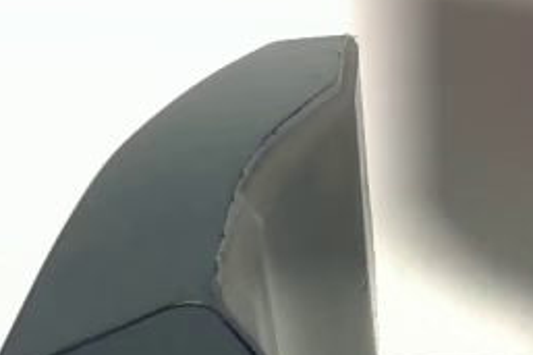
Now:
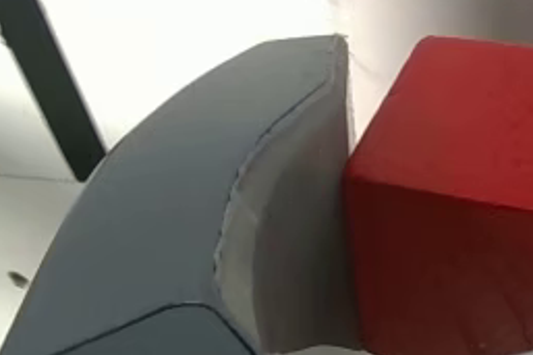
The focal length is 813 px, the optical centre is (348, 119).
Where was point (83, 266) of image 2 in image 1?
on the gripper
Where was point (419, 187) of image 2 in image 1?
moved
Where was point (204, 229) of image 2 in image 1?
on the gripper
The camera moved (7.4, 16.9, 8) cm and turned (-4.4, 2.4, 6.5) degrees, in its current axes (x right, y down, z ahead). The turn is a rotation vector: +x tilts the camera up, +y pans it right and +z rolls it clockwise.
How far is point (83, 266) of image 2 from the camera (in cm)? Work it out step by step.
Same point in image 1: it moves with the camera, so can't triangulate
Depth by eye: about 8.0 cm
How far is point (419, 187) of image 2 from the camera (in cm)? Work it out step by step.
Same point in image 1: it moved, so can't triangulate
Depth by eye: about 10.5 cm
